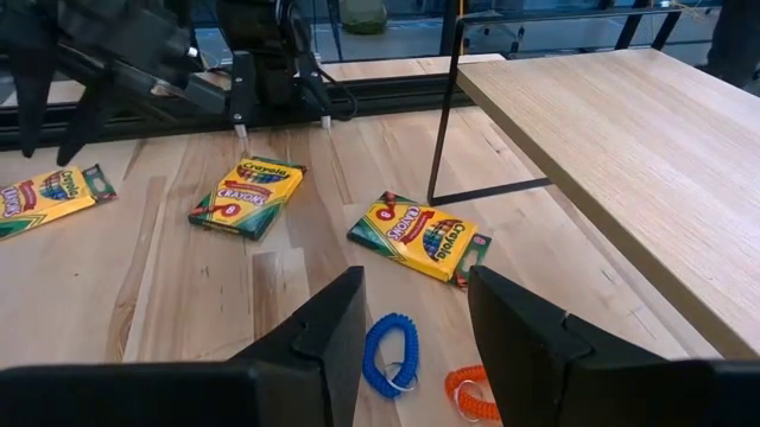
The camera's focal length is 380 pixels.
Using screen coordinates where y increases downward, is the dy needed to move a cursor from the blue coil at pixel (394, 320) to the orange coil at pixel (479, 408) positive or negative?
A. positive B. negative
A
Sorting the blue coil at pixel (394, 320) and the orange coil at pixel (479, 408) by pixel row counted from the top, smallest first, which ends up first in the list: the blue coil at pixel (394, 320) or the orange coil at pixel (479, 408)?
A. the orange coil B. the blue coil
B
